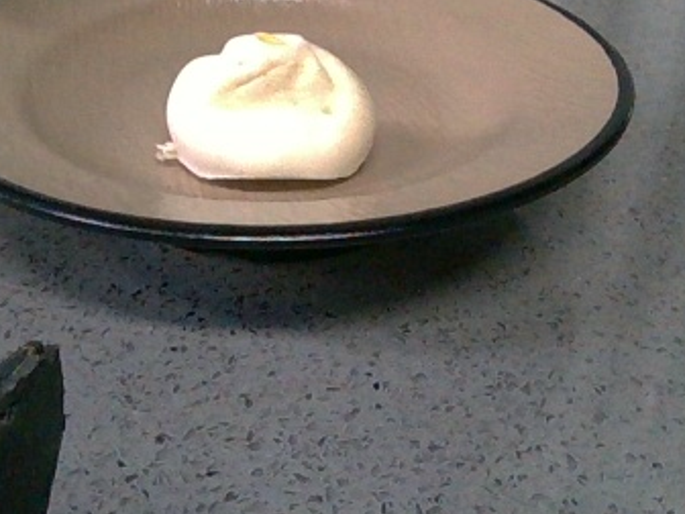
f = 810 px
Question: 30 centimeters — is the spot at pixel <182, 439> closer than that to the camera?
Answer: yes

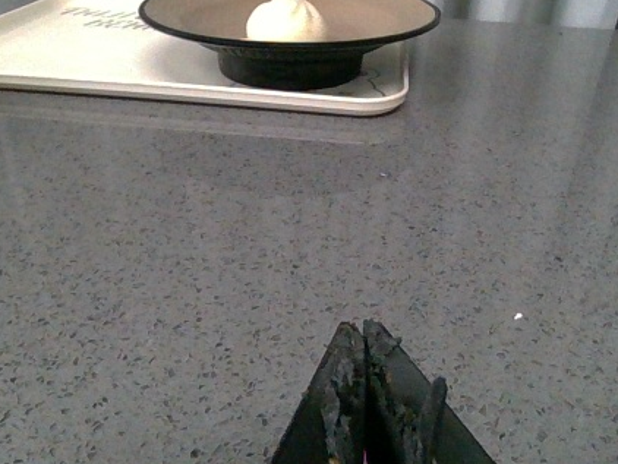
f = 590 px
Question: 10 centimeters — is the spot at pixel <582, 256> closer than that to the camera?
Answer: no

